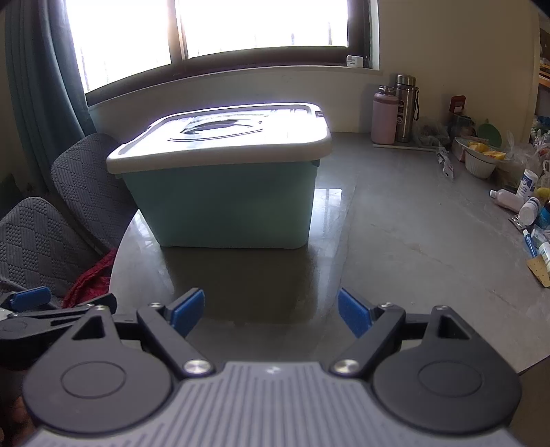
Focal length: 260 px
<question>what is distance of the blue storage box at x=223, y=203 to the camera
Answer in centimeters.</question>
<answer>33.5 centimeters.</answer>
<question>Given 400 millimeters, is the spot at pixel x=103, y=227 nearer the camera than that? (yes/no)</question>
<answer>No.</answer>
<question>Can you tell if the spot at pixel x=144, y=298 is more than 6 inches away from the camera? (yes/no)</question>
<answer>Yes.</answer>
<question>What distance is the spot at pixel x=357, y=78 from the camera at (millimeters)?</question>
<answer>708 millimeters.</answer>
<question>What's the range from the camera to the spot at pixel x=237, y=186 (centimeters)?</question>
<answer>31.2 centimeters.</answer>
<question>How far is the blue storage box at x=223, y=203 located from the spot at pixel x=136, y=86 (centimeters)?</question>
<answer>89.1 centimeters.</answer>
